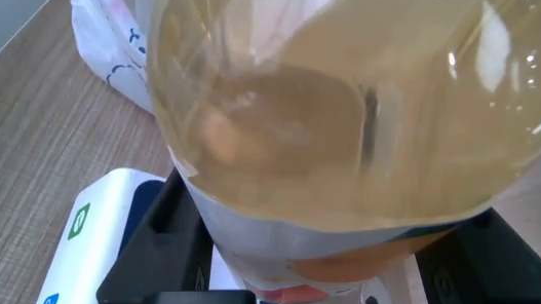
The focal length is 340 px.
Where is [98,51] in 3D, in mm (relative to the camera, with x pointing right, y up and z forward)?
(-121, 71, 235)

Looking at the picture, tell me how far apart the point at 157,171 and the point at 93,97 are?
0.070m

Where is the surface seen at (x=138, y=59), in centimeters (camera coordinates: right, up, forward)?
(-8.7, 6.1, 21.8)

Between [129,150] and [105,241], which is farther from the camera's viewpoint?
[129,150]

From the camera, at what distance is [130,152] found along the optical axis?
24.5 cm

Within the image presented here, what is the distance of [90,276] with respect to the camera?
14.4cm

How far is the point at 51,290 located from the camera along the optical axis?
0.521 ft

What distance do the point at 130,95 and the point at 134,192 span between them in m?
0.108

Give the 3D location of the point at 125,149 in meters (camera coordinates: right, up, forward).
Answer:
(-0.105, 0.002, 0.242)

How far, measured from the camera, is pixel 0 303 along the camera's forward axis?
16.2cm

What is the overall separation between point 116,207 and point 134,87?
114 mm

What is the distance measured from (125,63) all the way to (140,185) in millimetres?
103

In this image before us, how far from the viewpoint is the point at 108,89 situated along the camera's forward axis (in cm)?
25.0

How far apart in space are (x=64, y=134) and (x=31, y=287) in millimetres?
92

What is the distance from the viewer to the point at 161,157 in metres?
0.263

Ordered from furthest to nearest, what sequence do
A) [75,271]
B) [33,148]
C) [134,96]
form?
1. [134,96]
2. [33,148]
3. [75,271]

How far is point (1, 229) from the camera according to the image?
0.174 meters

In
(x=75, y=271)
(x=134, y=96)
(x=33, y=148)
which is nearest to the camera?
(x=75, y=271)

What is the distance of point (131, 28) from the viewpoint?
20.5cm

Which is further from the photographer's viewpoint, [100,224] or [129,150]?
[129,150]

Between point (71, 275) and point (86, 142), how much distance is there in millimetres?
101

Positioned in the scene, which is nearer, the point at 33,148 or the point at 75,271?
the point at 75,271

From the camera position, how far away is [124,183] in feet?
0.569
